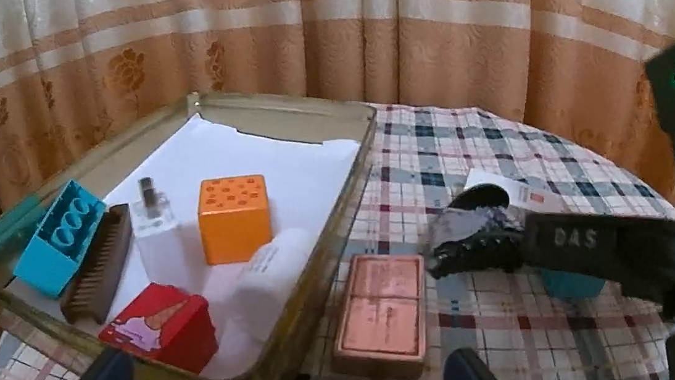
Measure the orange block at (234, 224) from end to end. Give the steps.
Physical span ~ 5.1 cm
Opposite edges: (230, 177), (238, 262)
Apparent span = sqrt((238 - 230)**2 + (262 - 177)**2) = 85 px
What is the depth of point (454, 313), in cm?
19.1
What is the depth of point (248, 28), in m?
0.511
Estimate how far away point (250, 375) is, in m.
0.113
